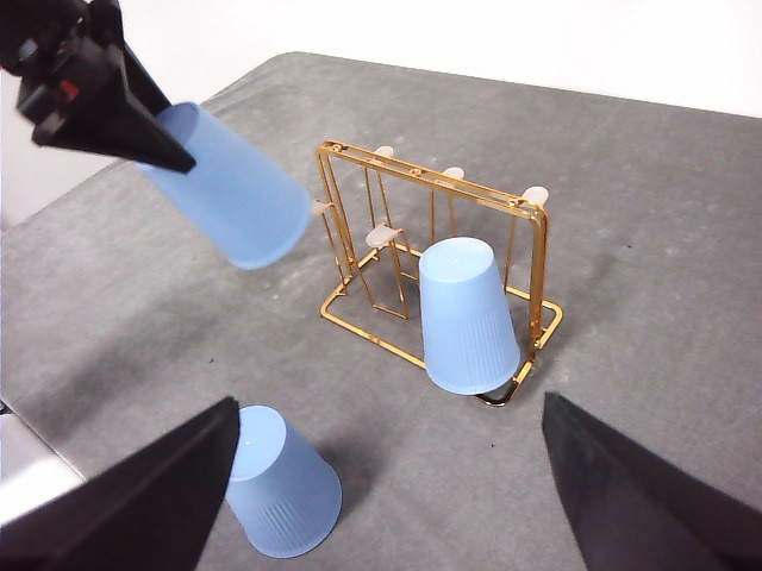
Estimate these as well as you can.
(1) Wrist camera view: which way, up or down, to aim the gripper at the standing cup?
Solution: Down.
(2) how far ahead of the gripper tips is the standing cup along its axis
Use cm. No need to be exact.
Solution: Approximately 19 cm.
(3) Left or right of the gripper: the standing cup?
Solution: Left.
